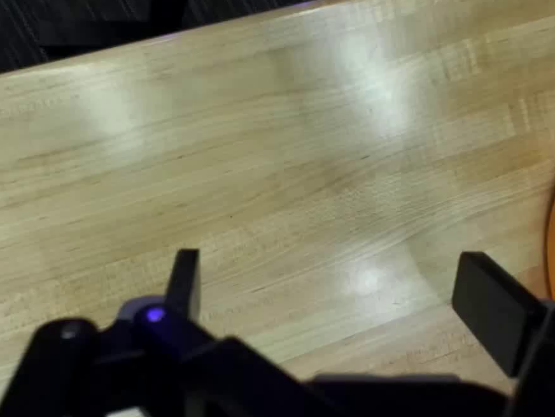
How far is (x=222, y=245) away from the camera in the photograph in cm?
31.7

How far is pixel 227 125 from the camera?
312 millimetres

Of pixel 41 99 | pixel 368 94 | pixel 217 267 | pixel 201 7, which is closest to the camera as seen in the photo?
pixel 41 99

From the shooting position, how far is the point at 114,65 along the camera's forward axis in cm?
28.9

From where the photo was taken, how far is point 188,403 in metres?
0.094

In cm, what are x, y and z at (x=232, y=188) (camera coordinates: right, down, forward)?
(-3.1, -1.4, 31.6)

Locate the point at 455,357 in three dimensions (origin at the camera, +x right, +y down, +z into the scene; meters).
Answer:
(0.139, 0.117, 0.374)

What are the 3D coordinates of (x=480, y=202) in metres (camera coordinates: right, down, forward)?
(0.155, -0.004, 0.370)

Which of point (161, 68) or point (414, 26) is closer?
point (161, 68)

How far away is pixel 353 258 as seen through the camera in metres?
0.344

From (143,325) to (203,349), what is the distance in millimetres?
22

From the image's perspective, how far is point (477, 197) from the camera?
36.9cm

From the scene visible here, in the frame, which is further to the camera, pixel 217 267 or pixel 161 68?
pixel 217 267

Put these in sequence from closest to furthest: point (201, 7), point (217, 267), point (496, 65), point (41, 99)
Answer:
point (41, 99) → point (217, 267) → point (496, 65) → point (201, 7)

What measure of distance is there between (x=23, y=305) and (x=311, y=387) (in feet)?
0.862

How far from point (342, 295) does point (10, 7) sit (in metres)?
1.044

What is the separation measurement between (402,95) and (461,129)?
0.177 ft

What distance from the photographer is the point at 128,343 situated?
0.108 meters

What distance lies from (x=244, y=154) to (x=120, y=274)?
0.114m

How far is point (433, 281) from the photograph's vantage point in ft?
1.194

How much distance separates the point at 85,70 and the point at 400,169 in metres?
0.226

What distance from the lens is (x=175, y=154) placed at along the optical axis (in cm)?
30.4
